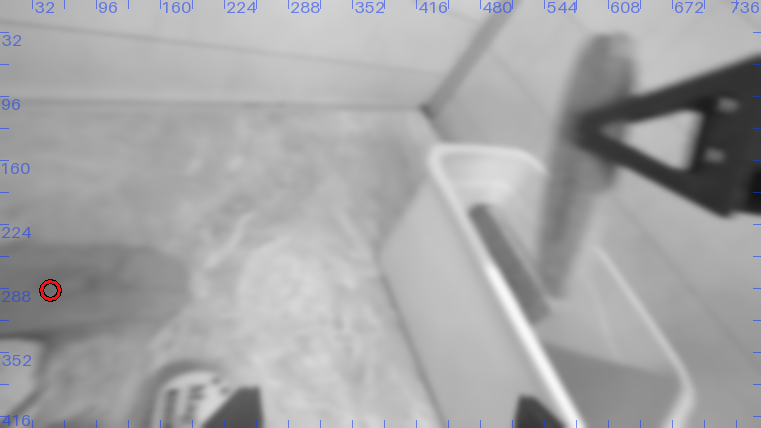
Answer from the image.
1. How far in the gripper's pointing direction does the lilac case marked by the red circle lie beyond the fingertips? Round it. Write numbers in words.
Fourteen centimetres.
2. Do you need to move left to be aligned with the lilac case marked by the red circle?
Yes.
